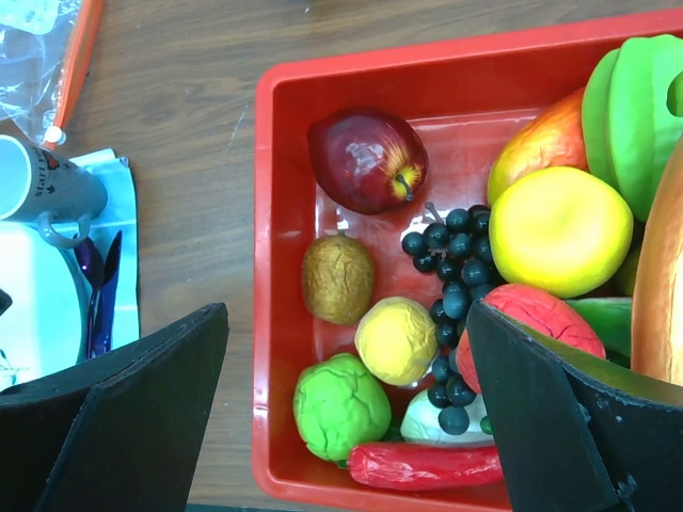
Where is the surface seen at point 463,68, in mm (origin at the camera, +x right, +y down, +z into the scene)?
(73, -124, 266)

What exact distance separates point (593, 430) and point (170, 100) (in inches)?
17.10

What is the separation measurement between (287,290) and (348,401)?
0.088 m

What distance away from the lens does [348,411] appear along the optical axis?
0.274 meters

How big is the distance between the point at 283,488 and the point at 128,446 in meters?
0.216

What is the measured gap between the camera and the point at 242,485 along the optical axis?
1.186 feet

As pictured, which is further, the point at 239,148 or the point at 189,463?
the point at 239,148

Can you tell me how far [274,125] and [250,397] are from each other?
22.7 cm

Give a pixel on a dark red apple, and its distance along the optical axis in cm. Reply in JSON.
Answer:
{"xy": [368, 160], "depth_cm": 26.8}

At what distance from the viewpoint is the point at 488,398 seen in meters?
0.129

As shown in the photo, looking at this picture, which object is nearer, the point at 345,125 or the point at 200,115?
the point at 345,125

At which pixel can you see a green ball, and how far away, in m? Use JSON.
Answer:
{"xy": [342, 405], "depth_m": 0.274}

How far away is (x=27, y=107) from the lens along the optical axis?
42.5cm

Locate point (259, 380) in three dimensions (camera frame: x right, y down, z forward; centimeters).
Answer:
(-6.0, 7.8, 27.9)

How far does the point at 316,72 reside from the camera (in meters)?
0.277

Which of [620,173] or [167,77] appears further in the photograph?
[167,77]

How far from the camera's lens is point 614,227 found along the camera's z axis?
210mm

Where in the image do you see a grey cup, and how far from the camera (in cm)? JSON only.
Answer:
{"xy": [43, 192], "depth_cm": 33.6}

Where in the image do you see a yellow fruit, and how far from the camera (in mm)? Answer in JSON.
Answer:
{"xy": [560, 229], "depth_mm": 217}

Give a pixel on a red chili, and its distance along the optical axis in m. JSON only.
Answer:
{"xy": [427, 466], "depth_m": 0.242}

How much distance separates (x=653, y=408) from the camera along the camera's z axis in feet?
0.192

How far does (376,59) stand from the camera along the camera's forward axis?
0.268 m
